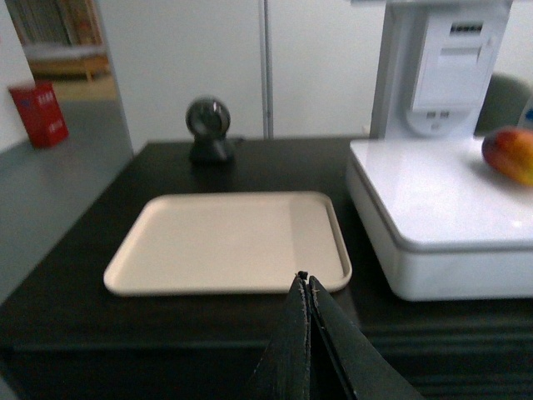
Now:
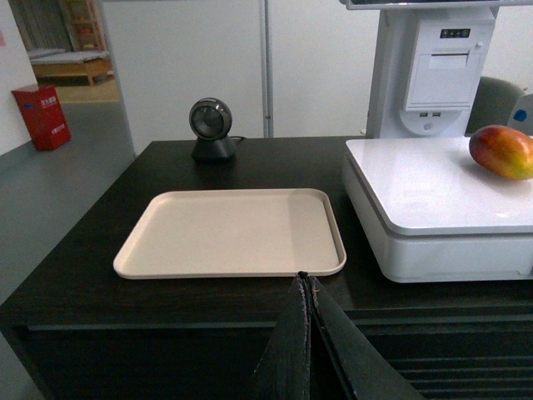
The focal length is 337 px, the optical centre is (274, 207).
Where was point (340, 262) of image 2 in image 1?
[345, 275]
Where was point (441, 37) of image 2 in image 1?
[452, 32]
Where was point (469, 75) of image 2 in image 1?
[480, 72]
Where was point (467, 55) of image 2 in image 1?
[479, 51]
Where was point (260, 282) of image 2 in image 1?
[260, 298]
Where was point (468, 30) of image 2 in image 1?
[480, 25]
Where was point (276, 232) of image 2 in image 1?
[276, 241]
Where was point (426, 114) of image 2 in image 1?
[434, 114]
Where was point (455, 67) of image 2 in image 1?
[466, 64]
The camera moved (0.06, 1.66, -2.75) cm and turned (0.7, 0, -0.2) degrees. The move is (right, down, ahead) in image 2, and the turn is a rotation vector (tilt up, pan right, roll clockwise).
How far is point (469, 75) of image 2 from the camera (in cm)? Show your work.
Same point in image 1: (480, 72)
Lens distortion: small
Without the rotation = (480, 72) rotated by (-0.7, 0, 0.2) degrees = (479, 77)
Parallax in x = 479 − 469 = 10 px
Pixels from centre = 479 − 274 = 205 px
Depth = (focal length × move right − pixels from centre × move ahead) ÷ parallax = (337 × 0.06 − 205 × (-2.75)) ÷ 10 = (20.22 − (-563.75)) ÷ 10 = 583.97 ÷ 10 = 58.4 cm
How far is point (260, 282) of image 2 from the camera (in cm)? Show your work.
Same point in image 1: (260, 298)
Lens distortion: small
Without the rotation = (260, 298) rotated by (-0.7, 0, 0.2) degrees = (260, 302)
Parallax in y = 302 − 282 = 20 px
Pixels from centre = 302 − 207 = 95 px
Depth = (focal length × move down − pixels from centre × move ahead) ÷ parallax = (337 × 1.66 − 95 × (-2.75)) ÷ 20 = (559.42 − (-261.25)) ÷ 20 = 820.67 ÷ 20 = 41.0 cm
